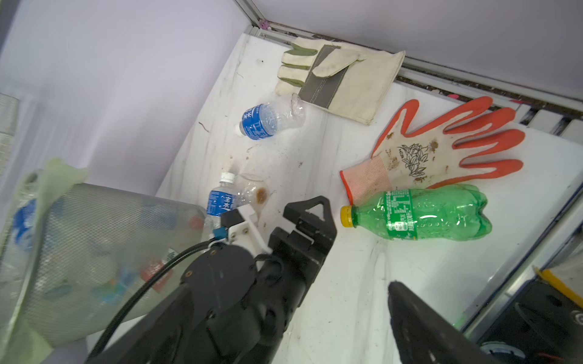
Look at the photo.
What's the depth of the orange-palmed glove in this frame?
Answer:
Roughly 27.0 centimeters
Calculate the distance from the green bottle at [435, 214] to the orange-palmed glove at [442, 151].
Answer:
Roughly 8.9 centimeters
I'm wondering whether the green bottle is less wide than 2.5 centimeters.
Answer:
No
From this vantage point, how far off is the green bottle?
Answer:
Roughly 23.1 centimeters
